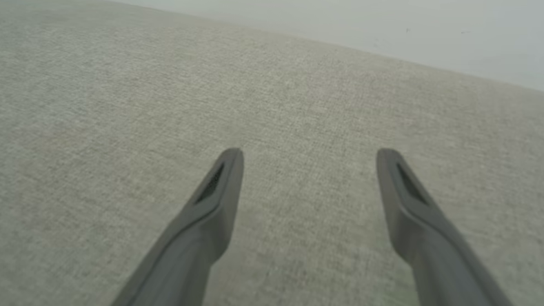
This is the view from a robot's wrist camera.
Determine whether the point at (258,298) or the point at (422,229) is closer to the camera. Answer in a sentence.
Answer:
Looking at the point at (258,298) and the point at (422,229), the camera sits closer to the point at (422,229).
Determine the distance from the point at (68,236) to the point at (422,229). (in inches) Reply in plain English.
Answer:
Straight-line distance, the point at (68,236) to the point at (422,229): 4.4 inches.
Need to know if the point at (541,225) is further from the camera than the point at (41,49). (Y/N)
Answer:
N
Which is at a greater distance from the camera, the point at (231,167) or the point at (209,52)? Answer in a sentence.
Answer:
Of the point at (231,167) and the point at (209,52), the one sitting further away is the point at (209,52).
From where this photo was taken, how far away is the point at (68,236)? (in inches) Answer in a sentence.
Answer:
In camera coordinates, the point at (68,236) has a depth of 4.7 inches.
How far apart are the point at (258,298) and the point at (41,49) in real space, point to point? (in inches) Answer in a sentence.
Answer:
As the crow flies, the point at (258,298) to the point at (41,49) is 9.0 inches.
